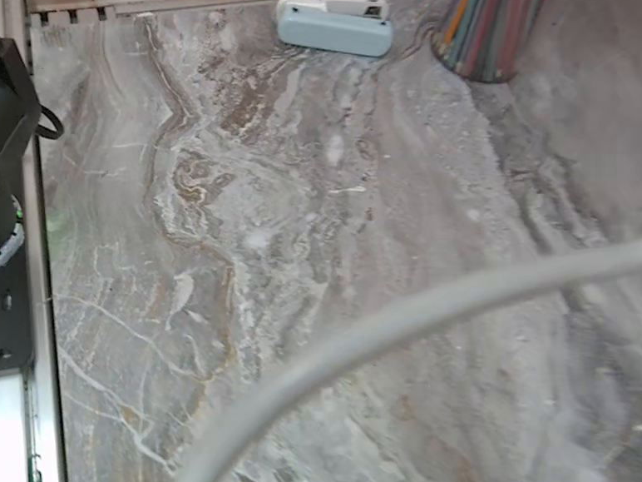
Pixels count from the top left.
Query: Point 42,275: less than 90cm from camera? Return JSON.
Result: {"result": true}
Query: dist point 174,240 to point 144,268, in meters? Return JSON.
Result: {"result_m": 0.031}
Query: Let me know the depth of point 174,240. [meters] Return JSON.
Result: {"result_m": 0.395}
